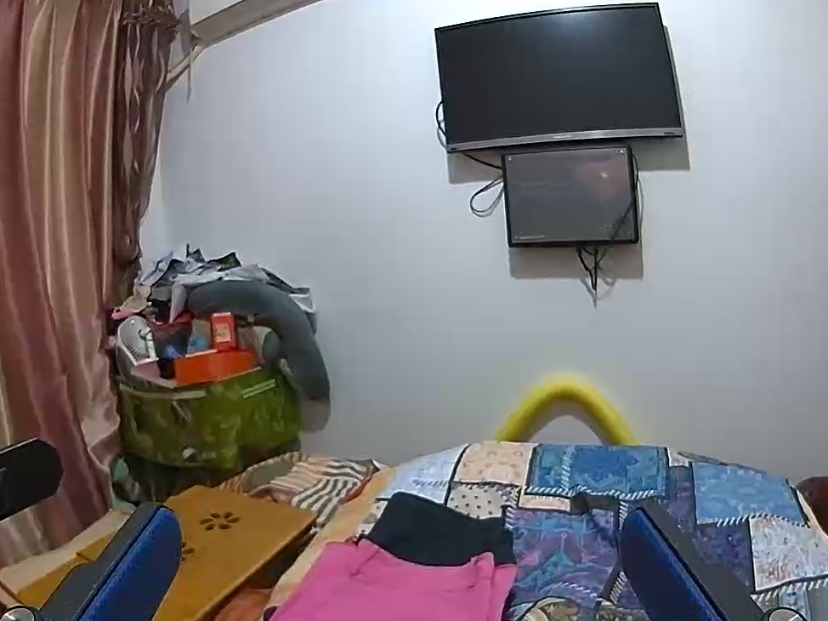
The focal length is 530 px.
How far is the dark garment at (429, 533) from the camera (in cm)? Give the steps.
True size: about 19.3 cm
Opposite edges: (378, 519), (514, 556)
Size in the image = sqrt((514 - 378)^2 + (556 - 519)^2) = 141 px
Depth = focal length * true size / size in the image = 530 * 19.3 / 141 = 72.5 cm
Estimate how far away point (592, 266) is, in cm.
152.2
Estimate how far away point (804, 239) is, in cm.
121.1
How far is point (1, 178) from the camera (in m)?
1.37
